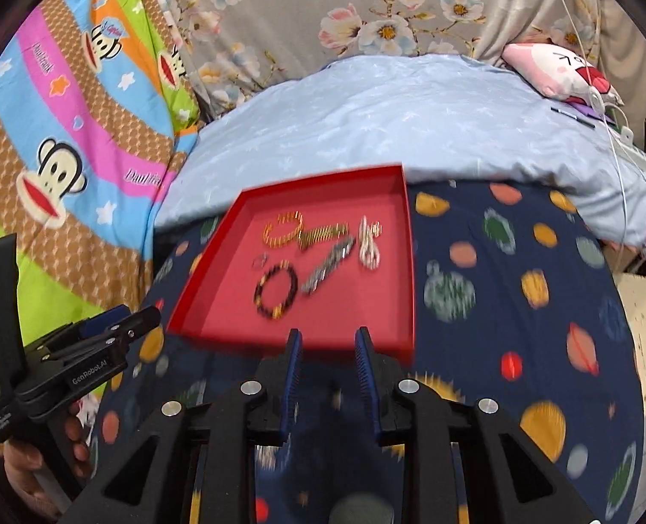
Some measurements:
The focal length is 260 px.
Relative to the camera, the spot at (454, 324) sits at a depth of twenty-one centimetres.
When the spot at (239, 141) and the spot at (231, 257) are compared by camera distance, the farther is the spot at (239, 141).
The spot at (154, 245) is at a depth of forty-seven centimetres.
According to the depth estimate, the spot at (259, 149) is fifty-one centimetres from the camera.
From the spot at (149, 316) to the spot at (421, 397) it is twenty centimetres.
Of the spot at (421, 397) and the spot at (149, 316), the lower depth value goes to the spot at (421, 397).
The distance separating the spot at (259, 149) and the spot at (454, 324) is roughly forty-nine centimetres.
